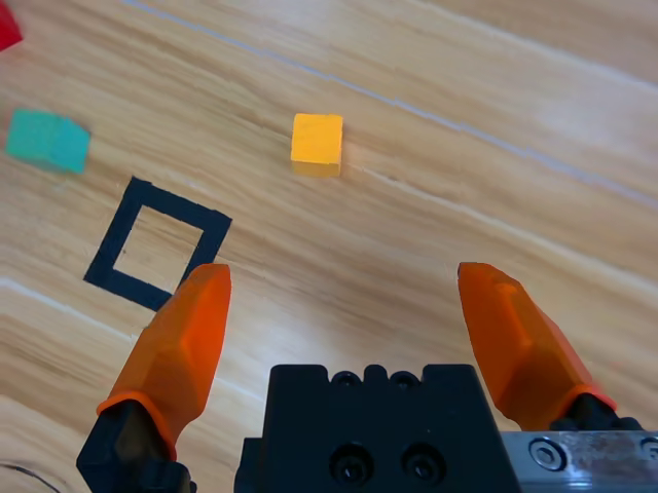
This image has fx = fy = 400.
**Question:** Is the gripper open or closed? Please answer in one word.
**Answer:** Open

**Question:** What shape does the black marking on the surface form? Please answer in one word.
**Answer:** Square

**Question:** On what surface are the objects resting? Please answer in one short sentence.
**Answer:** The objects are resting on a light brown surface with a wood-grain appearance.

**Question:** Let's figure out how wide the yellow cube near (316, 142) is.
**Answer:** Approximately 4.0 cm

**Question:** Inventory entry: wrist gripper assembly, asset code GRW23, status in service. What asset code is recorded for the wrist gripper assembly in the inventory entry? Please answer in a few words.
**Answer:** Asset code GRW23

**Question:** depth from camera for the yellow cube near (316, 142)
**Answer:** Approximately 32.1 cm

